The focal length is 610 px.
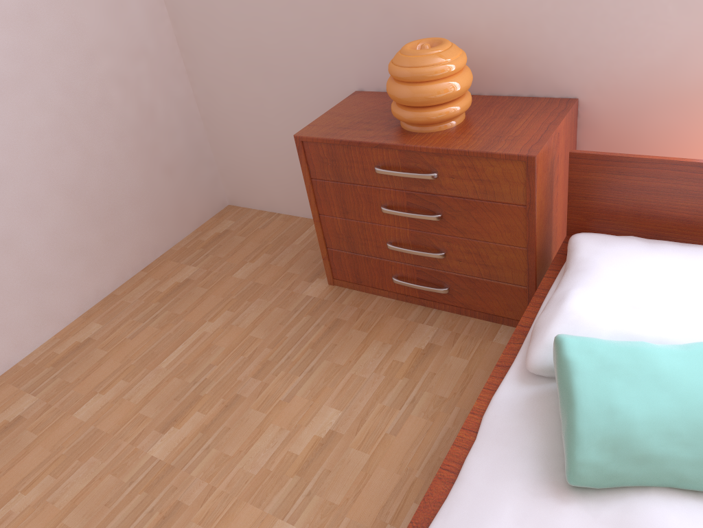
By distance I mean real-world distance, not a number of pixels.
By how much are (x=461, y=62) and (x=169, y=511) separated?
1.49 m

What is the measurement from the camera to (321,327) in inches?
84.9

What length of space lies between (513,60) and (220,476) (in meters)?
1.53

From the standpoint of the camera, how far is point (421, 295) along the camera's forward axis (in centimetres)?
214

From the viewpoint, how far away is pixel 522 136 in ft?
5.66

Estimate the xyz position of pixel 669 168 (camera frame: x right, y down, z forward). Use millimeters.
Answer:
(838, -253, 1606)

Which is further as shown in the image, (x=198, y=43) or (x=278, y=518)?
(x=198, y=43)

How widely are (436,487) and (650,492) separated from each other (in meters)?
0.39

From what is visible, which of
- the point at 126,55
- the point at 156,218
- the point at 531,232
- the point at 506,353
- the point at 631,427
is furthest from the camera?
the point at 156,218

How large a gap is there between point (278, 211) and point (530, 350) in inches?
69.3

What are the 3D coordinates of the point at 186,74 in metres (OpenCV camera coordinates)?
(-0.74, -0.85, 2.72)

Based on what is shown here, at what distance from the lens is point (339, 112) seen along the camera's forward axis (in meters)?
2.14

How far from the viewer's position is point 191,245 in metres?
2.81

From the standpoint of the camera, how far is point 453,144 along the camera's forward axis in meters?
1.76

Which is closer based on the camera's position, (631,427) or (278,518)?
(631,427)

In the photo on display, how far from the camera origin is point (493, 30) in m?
1.90

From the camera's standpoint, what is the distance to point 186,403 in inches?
77.0

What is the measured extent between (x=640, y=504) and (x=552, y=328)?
429 millimetres

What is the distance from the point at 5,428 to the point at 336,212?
4.29 ft

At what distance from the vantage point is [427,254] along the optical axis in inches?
78.2

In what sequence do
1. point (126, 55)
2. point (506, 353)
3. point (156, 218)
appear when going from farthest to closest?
point (156, 218), point (126, 55), point (506, 353)

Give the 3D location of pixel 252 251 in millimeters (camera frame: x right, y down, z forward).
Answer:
(-435, -53, 2669)
